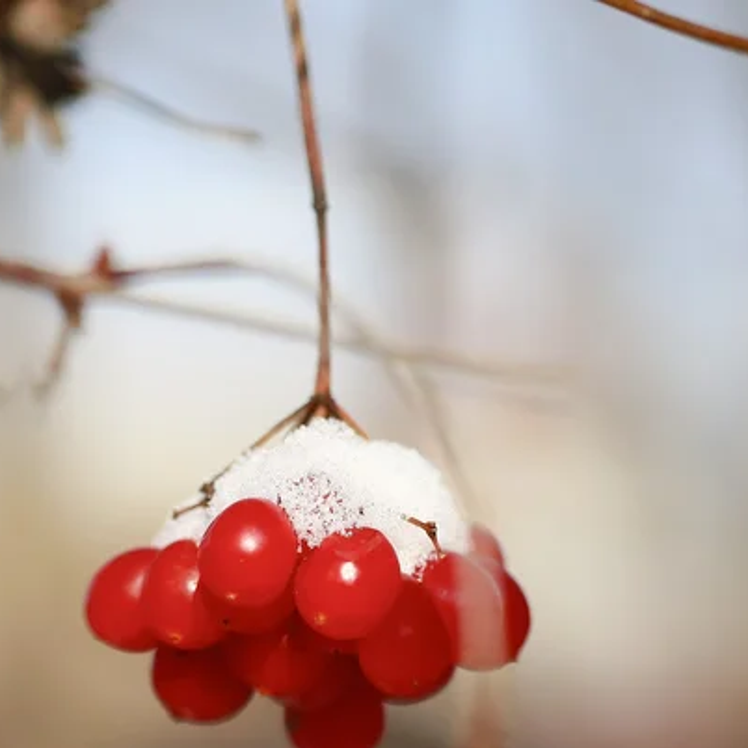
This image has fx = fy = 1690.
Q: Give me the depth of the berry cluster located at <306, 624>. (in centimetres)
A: 14
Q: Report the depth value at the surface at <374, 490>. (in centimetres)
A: 14
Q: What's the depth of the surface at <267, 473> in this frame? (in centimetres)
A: 14
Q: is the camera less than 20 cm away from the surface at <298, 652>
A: yep
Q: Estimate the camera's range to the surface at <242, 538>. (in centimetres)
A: 13
